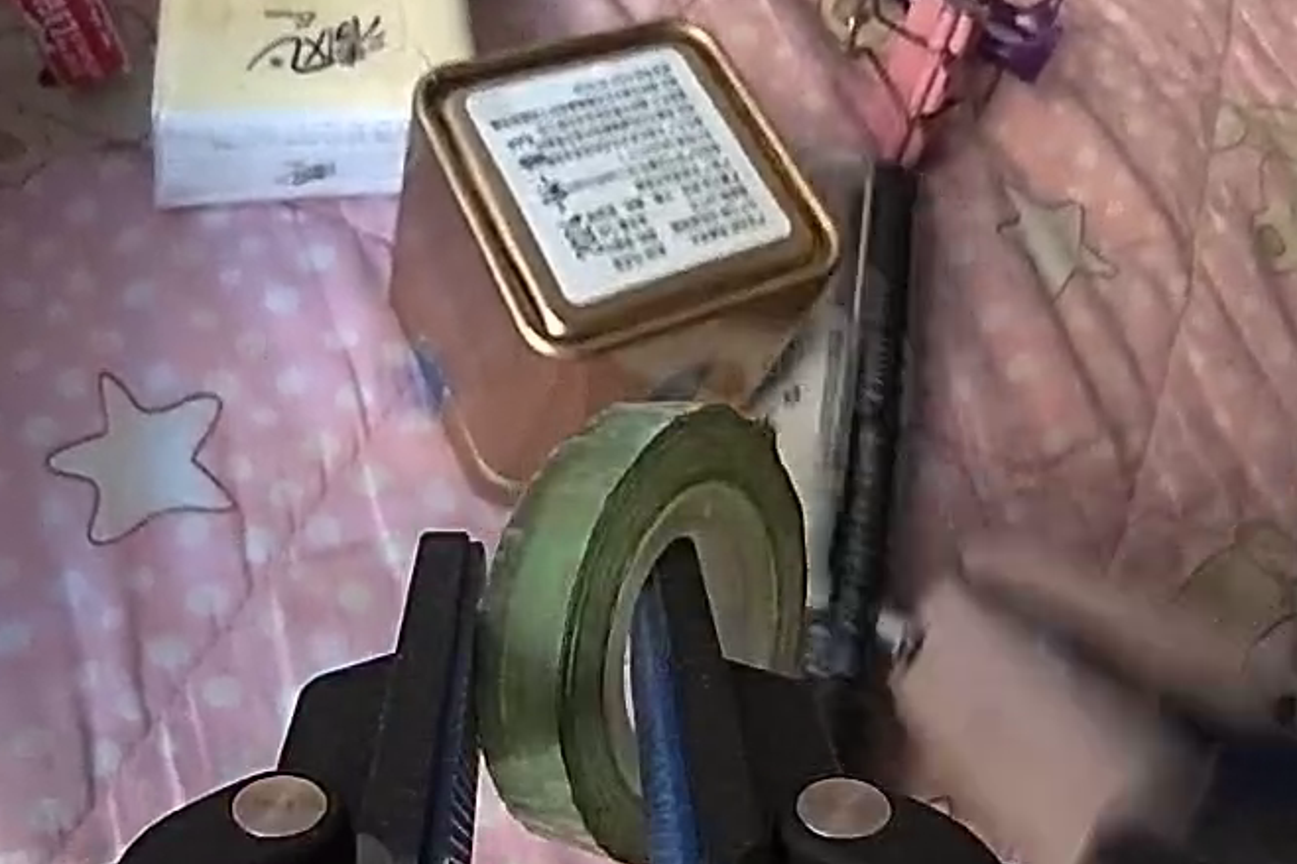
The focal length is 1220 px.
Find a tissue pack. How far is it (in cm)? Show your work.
Pixel: (298, 18)
Endpoints: (158, 16), (471, 16)
Span in pixels = 471 - 158 = 313 px
Physical span ≈ 5.2 cm
Depth = focal length · physical span / span in pixels = 1220 · 5.2 / 313 = 20.3 cm
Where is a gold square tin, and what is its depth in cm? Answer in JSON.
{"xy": [622, 205], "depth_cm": 15.6}
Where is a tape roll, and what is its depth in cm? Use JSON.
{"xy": [552, 644], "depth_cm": 10.4}
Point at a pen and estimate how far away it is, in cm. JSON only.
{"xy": [878, 412], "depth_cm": 19.1}
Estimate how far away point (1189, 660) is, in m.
0.144
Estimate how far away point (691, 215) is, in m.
0.157
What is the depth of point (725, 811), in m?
0.079
